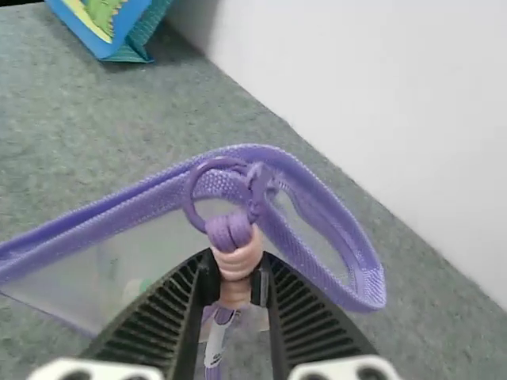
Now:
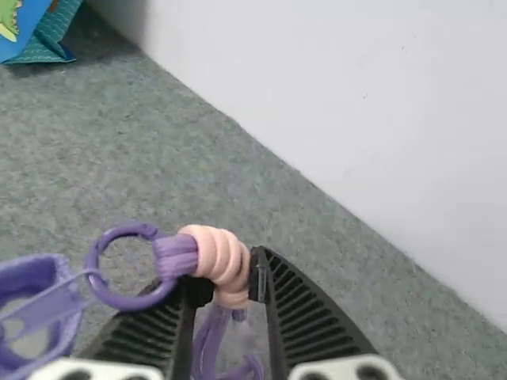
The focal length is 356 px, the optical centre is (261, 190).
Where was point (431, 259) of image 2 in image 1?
[457, 252]
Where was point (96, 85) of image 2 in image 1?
[170, 83]
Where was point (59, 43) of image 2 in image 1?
[143, 46]
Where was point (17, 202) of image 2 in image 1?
[114, 171]
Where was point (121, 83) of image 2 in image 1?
[191, 83]
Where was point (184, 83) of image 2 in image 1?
[244, 86]
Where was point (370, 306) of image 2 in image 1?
[401, 286]
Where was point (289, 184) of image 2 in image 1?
[331, 178]
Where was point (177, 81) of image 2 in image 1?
[237, 84]
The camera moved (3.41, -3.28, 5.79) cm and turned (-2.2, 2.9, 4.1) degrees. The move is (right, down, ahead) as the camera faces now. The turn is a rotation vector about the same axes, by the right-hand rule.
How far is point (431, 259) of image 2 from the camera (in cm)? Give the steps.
Same point in image 1: (457, 252)
Lens distortion: small
With the camera's turn undone = (457, 252) rotated by (2.2, -2.9, -4.1) degrees = (437, 224)
Shift in y = 224 − 259 = -35 px
Pixels from centre = 224 − 190 = 34 px
Depth = (focal length × move down − pixels from centre × move ahead) / shift = (356 × (-3.28) − 34 × 5.79) / (-35) = (-1167.68 − 196.86) / (-35) = -1364.54 / (-35) = 39.0 cm
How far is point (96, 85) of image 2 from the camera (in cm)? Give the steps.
Same point in image 1: (170, 83)
Lens distortion: small
With the camera's turn undone = (170, 83) rotated by (2.2, -2.9, -4.1) degrees = (141, 74)
Shift in x = 141 − 96 = 45 px
Pixels from centre = 141 − 261 = -120 px
Depth = (focal length × move right − pixels from centre × move ahead) / shift = (356 × 3.41 − (-120) × 5.79) / 45 = (1213.96 − (-694.8)) / 45 = 1908.76 / 45 = 42.4 cm
